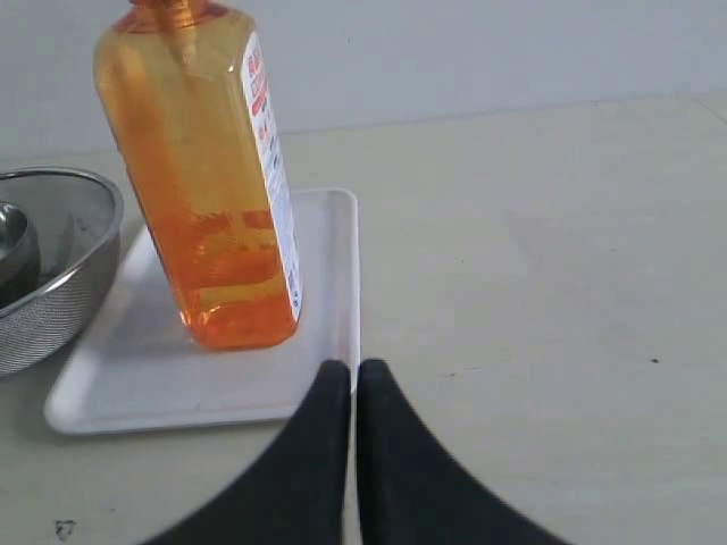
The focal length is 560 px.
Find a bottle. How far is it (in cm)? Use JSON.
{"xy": [180, 78], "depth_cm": 27.6}
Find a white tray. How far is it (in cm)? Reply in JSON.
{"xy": [134, 374], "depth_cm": 36.8}
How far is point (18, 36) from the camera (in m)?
0.587
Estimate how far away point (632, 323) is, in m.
0.359
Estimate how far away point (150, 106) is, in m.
0.281
